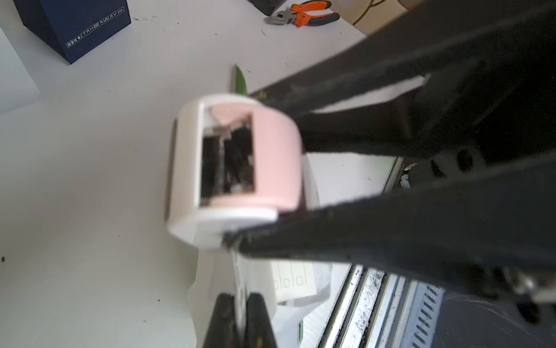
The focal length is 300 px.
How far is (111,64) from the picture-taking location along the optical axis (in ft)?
1.337

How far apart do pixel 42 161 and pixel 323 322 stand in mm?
396

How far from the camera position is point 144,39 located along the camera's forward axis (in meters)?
0.441

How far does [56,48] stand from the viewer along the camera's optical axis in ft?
1.220

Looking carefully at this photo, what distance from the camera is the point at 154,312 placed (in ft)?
1.099

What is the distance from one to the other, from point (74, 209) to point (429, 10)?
39.1 centimetres

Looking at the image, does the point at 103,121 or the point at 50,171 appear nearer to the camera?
the point at 50,171

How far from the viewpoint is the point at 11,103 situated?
13.16 inches

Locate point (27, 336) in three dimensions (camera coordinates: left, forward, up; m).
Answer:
(0.252, 0.287, -0.152)

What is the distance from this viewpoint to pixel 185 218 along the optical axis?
0.321 ft

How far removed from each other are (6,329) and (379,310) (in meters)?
0.425

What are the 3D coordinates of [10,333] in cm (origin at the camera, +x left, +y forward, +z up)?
(26.8, 28.2, -14.8)

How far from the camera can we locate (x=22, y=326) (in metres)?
0.287

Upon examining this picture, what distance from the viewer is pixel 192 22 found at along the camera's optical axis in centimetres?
48.4

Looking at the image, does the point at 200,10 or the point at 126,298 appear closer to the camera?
the point at 126,298

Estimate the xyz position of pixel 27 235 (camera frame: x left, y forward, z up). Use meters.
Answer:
(0.281, 0.310, -0.065)

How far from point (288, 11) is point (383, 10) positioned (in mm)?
232

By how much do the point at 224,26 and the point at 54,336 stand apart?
18.62 inches

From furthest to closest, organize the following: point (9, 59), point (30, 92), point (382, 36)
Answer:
1. point (30, 92)
2. point (9, 59)
3. point (382, 36)

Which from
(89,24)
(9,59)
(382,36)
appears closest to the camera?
(382,36)

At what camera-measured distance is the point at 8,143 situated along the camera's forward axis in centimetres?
32.8

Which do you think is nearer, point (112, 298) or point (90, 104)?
point (112, 298)

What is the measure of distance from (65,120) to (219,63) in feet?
0.796
